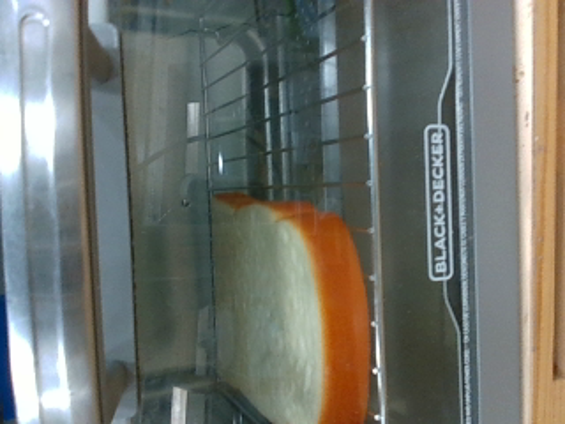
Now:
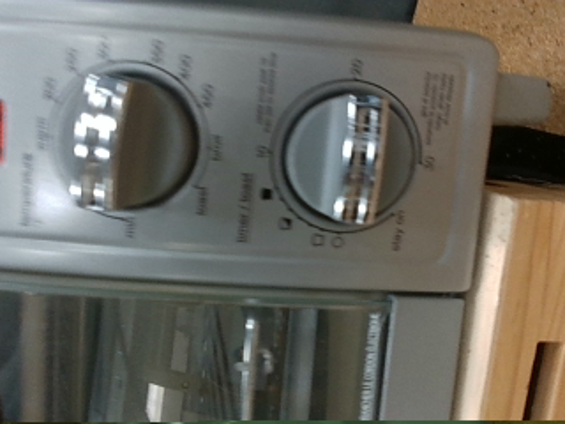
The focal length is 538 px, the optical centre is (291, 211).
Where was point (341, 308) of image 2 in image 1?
out of view
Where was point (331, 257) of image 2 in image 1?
out of view
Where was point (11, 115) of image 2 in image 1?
out of view
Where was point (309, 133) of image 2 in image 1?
out of view
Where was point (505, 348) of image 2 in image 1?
out of view
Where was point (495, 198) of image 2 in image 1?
out of view
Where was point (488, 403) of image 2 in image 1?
out of view
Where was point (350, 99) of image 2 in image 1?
out of view
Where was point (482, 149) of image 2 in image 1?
out of view
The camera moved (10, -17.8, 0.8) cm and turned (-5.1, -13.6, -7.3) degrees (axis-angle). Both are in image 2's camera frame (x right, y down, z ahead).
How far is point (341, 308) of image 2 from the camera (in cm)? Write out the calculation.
Same point in image 1: out of view, so can't triangulate
Depth by eye ≈ 16.7 cm
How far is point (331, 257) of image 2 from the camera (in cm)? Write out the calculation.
Same point in image 1: out of view, so can't triangulate
Depth by eye ≈ 15.8 cm
